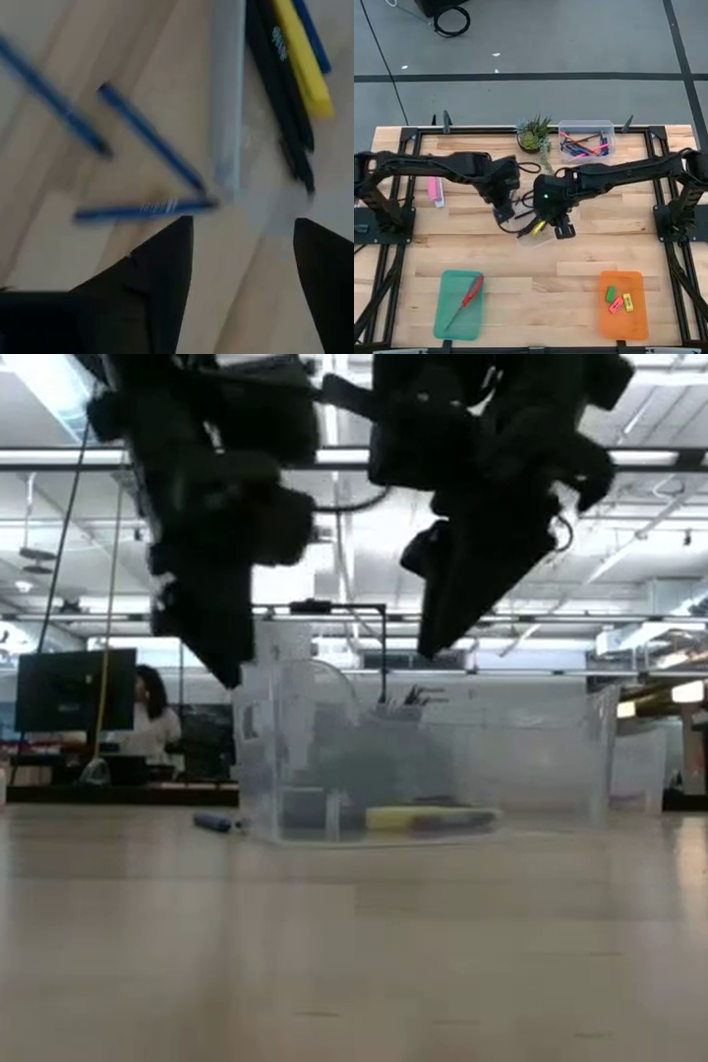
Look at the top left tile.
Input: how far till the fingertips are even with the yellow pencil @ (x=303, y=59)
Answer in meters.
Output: 0.124
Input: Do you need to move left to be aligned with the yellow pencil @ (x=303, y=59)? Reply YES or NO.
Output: NO
